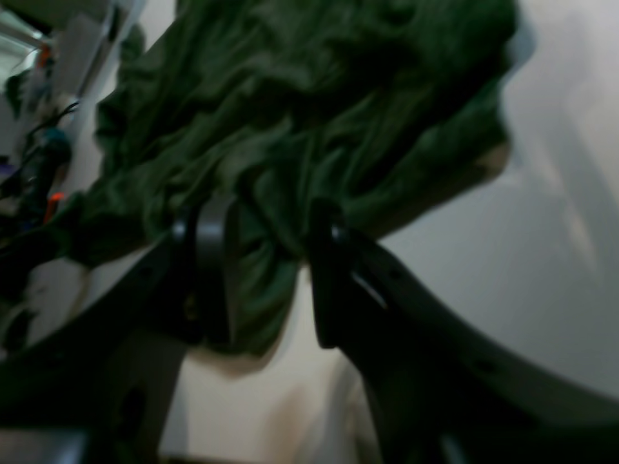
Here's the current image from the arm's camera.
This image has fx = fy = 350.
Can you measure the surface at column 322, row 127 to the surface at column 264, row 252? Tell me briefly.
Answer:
7.6 centimeters or so.
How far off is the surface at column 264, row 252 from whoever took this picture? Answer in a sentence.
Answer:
The surface at column 264, row 252 sits about 19.5 centimeters away.
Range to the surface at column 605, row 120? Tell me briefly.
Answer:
Depth: 12.2 centimeters.
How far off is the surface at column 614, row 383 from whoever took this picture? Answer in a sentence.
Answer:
It's roughly 10.8 centimeters from the lens.
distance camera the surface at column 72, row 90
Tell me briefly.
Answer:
About 73.3 centimeters from the camera.
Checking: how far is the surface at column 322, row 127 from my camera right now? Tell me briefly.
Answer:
19.8 centimeters.
